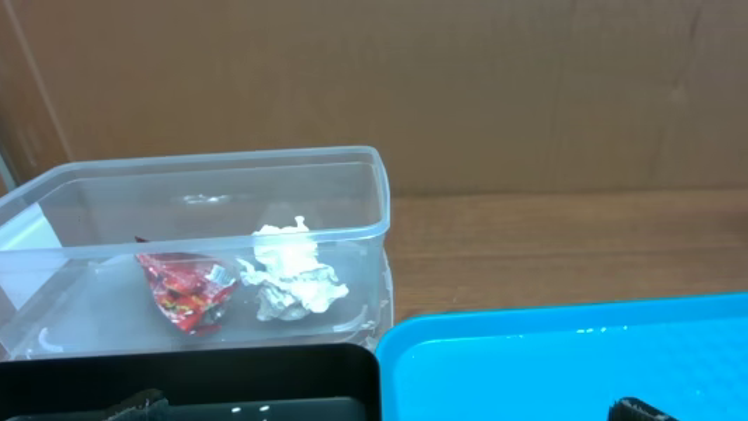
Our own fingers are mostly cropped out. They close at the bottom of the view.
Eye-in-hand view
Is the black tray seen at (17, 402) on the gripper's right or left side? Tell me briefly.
left
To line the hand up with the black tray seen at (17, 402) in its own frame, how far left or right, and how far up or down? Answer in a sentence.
Move 0.250 m left and 0.150 m down.
